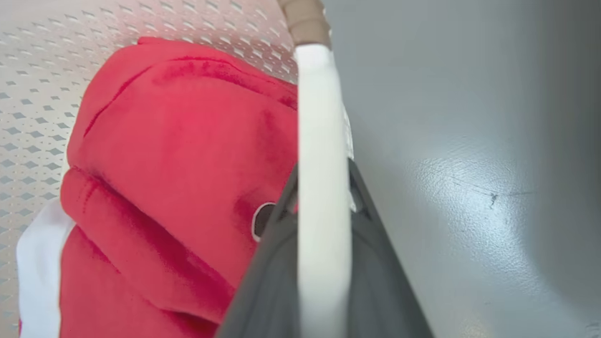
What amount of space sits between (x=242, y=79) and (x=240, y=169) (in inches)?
1.82

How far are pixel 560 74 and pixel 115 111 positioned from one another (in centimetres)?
28.3

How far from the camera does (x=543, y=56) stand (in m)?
0.235

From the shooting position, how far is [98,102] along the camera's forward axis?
0.186 meters

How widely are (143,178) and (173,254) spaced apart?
0.039 metres

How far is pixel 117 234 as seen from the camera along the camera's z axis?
17.7cm

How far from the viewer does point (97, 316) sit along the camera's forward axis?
0.181 metres

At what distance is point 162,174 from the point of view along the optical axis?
0.556ft

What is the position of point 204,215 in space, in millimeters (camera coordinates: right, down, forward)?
(-43, 21, 160)

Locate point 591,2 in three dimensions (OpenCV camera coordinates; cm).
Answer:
(20.7, -11.8, 22.9)

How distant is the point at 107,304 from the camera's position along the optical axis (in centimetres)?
18.1

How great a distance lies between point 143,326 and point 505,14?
0.302 meters

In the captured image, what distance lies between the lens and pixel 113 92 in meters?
0.184

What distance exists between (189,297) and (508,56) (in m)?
0.256

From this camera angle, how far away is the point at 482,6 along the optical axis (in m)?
0.249

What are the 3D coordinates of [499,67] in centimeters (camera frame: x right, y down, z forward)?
(14.4, -7.3, 24.3)

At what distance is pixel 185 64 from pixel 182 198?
0.224 feet

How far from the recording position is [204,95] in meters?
0.171
